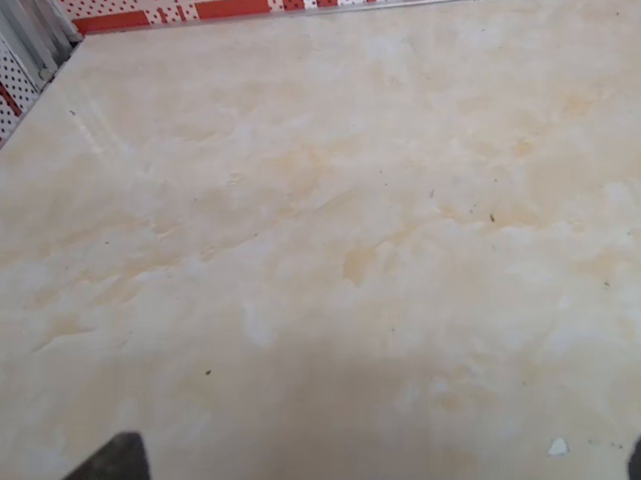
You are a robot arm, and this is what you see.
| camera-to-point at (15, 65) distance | 46.5 centimetres |
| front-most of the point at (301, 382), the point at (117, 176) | the point at (301, 382) |
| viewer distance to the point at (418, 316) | 22.5 centimetres |
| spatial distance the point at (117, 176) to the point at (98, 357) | 11.8 centimetres |
